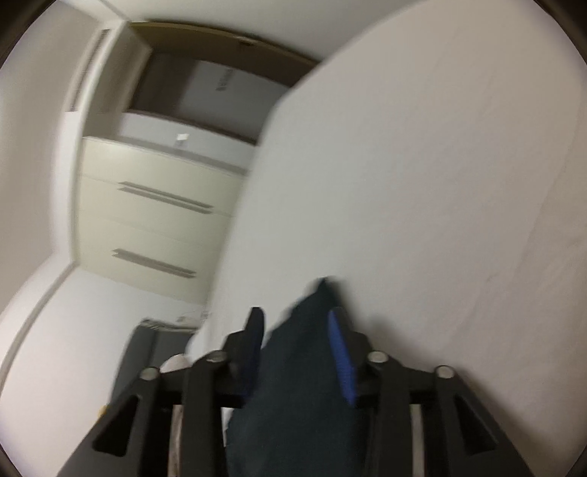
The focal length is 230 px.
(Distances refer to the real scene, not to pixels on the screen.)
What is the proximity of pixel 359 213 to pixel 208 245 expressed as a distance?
2.296 metres

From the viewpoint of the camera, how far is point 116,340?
61.45 inches

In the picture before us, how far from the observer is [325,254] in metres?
0.205

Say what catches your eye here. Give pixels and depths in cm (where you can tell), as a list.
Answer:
- pillow (172,364): 91.0 cm
- sweater (313,354)

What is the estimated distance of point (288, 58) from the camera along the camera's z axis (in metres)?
1.704

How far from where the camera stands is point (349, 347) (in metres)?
0.083

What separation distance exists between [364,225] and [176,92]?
12.517ft

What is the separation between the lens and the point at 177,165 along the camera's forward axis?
6.270ft

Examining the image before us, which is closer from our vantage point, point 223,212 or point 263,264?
point 263,264

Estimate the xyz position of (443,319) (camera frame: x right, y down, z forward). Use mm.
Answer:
(67, 35, 83)

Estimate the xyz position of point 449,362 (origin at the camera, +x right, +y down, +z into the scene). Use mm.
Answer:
(66, 51, 71)

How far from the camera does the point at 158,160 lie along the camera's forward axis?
1843mm

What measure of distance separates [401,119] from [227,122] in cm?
347.2

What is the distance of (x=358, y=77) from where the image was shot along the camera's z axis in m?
0.237

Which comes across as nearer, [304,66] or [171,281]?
[304,66]

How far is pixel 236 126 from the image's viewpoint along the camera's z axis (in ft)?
10.097

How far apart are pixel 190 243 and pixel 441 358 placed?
2.413 meters

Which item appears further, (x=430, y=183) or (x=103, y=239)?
(x=103, y=239)
